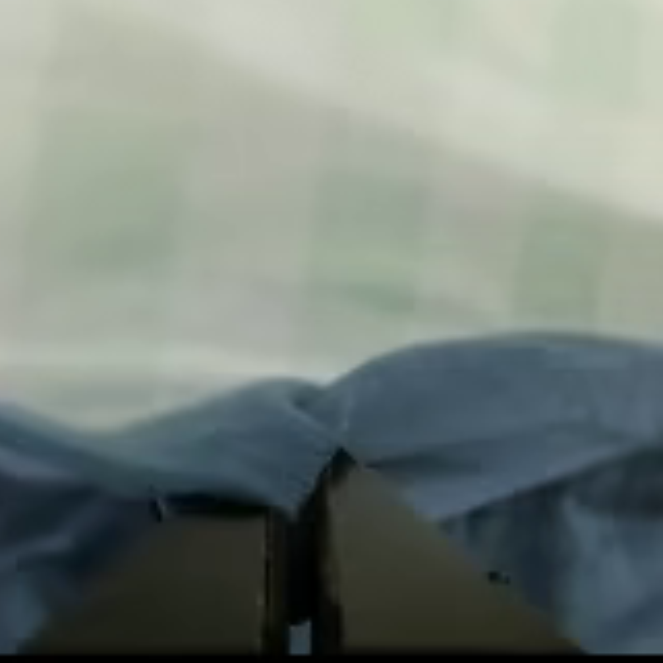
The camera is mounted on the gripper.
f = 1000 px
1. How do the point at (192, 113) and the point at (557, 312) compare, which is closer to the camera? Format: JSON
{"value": "point at (192, 113)"}
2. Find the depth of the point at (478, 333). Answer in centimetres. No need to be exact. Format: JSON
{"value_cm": 32}
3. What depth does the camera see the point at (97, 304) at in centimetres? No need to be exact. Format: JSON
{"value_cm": 25}
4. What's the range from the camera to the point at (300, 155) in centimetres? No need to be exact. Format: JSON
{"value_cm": 28}
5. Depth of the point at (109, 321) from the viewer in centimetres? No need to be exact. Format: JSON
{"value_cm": 25}
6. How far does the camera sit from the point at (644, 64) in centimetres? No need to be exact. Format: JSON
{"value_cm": 35}
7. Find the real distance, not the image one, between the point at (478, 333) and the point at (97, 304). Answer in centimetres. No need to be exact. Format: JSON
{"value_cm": 13}
